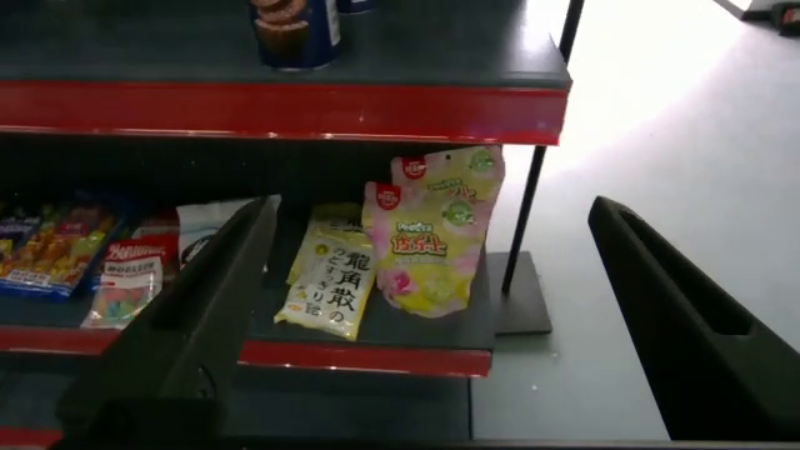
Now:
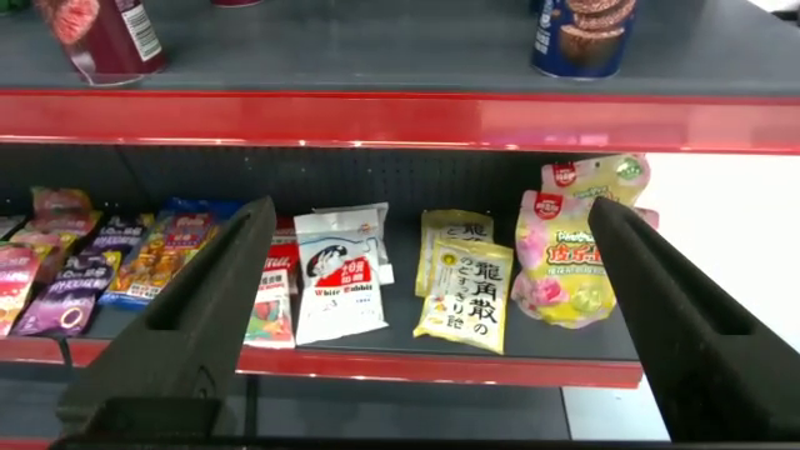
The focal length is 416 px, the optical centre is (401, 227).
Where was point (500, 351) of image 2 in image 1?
[353, 338]
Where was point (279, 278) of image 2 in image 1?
[151, 265]
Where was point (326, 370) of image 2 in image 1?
hidden
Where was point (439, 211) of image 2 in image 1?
[330, 204]
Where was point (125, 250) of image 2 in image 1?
[16, 238]
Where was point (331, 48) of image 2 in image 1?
[103, 41]
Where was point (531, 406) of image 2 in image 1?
[436, 397]
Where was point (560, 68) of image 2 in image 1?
[270, 59]
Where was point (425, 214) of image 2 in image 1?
[316, 206]
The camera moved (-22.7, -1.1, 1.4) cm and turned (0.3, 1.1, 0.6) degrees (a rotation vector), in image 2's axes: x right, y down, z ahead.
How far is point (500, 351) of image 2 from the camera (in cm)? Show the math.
Match in image 1: (353, 338)
Lens distortion: small
With the camera's turn undone = (353, 338) rotated by (-0.3, -1.1, -0.6) degrees = (346, 341)
Parallax in x = 346 − 500 = -154 px
Pixels from centre = 346 − 401 = -55 px
Depth = (focal length × move right − pixels from centre × move ahead) / parallax = (416 × (-22.7) − (-55) × 1.4) / (-154) = (-9443.2 − (-77)) / (-154) = -9366.2 / (-154) = 60.8 cm
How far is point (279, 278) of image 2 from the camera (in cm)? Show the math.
Match in image 1: (151, 265)
Lens distortion: small
With the camera's turn undone = (151, 265) rotated by (-0.3, -1.1, -0.6) degrees = (140, 270)
Parallax in x = 140 − 279 = -139 px
Pixels from centre = 140 − 401 = -261 px
Depth = (focal length × move right − pixels from centre × move ahead) / parallax = (416 × (-22.7) − (-261) × 1.4) / (-139) = (-9443.2 − (-365.4)) / (-139) = -9077.8 / (-139) = 65.3 cm
